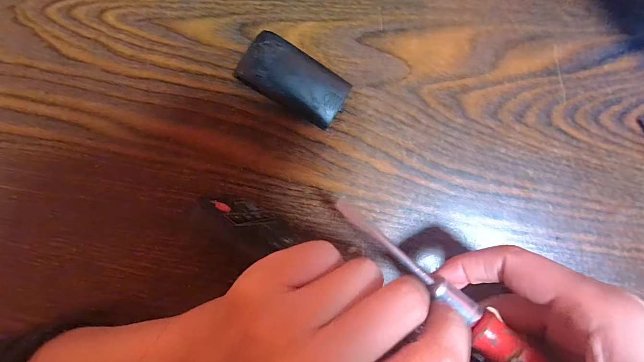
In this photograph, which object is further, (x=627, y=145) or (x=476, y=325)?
(x=627, y=145)

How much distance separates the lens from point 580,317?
0.369 feet

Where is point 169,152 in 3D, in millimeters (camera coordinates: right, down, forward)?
(-97, -18, 209)

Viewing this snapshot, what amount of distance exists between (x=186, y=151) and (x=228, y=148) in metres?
0.027

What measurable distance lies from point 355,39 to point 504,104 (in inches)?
3.93

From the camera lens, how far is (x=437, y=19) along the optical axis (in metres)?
0.207

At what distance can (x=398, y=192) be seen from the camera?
20.0 cm

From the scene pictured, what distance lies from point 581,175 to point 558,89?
0.053 m

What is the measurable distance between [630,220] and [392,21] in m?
0.182

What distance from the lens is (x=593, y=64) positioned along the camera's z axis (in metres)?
0.198

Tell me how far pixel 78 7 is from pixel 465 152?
0.268m

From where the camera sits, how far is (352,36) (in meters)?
0.209

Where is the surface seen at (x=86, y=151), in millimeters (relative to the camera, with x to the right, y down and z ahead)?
(-152, -19, 212)

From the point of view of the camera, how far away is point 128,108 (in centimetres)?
21.2

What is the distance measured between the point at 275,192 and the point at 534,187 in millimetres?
154

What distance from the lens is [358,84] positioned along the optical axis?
0.677 ft

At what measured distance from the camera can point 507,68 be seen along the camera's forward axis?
20.2cm

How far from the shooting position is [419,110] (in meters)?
0.203

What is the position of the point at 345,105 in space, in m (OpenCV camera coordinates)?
(0.015, -0.047, 0.205)

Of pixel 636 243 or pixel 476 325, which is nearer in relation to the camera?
pixel 476 325
